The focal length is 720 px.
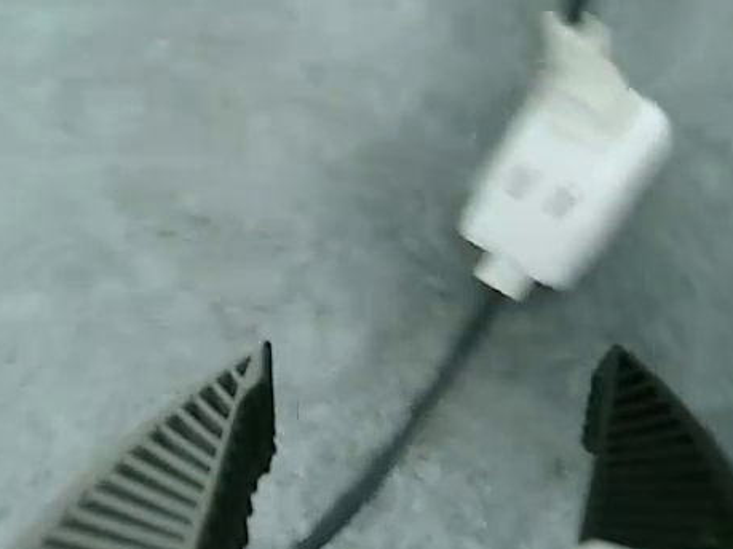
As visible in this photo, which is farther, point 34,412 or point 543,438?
point 34,412

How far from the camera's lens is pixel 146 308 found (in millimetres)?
233

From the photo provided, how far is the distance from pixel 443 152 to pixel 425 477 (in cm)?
8.5

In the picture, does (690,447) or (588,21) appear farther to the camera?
(588,21)

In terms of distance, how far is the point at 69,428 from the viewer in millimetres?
246

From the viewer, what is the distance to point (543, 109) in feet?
0.56

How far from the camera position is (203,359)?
0.730 ft

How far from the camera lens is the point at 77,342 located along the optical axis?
246mm

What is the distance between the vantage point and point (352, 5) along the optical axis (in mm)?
205

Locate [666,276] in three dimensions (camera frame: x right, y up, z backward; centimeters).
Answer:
(6.9, 0.0, -17.2)

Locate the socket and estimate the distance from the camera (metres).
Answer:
[564, 177], 0.171 metres

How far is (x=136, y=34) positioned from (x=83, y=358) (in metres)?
0.11

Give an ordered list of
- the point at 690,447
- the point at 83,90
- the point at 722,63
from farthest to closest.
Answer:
the point at 83,90 → the point at 722,63 → the point at 690,447

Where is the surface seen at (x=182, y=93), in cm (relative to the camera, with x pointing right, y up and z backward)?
(-5.9, 5.8, -22.7)

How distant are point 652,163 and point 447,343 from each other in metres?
0.07

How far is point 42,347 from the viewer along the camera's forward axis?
0.25 m

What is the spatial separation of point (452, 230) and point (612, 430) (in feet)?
0.31

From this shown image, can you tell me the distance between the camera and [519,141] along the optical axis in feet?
0.57
